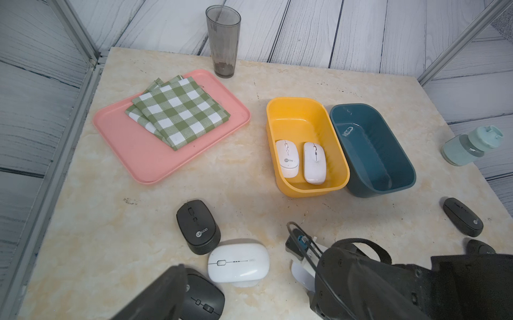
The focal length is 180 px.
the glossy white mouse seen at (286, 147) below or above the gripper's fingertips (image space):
above
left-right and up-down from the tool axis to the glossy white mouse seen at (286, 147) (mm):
right 58 and down 64
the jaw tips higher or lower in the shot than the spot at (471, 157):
lower
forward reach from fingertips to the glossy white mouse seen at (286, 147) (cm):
34
